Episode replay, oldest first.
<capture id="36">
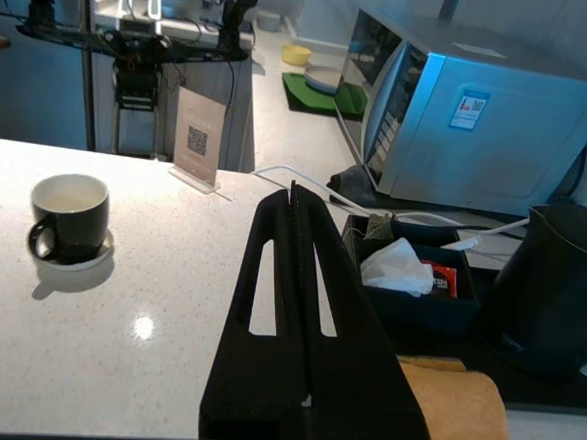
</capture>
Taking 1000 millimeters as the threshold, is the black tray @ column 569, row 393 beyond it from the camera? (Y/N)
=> N.
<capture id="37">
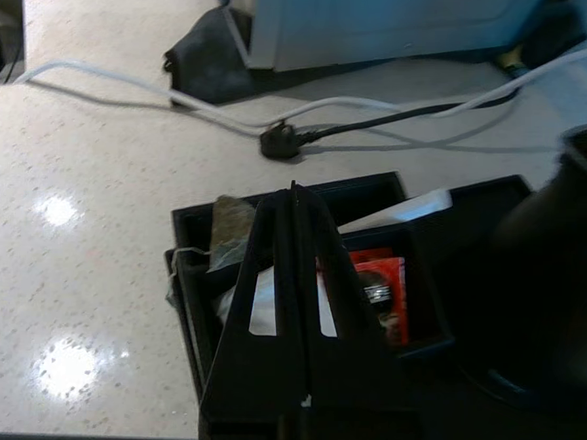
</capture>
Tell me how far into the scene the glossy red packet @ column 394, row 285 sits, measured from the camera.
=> Roughly 319 millimeters.
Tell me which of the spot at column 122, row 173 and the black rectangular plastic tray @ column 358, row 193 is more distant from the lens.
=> The spot at column 122, row 173.
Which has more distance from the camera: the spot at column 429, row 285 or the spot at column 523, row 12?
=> The spot at column 523, row 12.
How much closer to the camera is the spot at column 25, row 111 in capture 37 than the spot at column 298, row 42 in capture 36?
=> 1295 millimeters.
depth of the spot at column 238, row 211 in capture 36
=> Roughly 699 millimeters.
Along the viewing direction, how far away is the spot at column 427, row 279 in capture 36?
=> Roughly 520 millimeters.
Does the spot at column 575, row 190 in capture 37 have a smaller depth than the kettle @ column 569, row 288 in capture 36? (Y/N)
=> Y.
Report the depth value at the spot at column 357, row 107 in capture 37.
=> Roughly 489 millimeters.
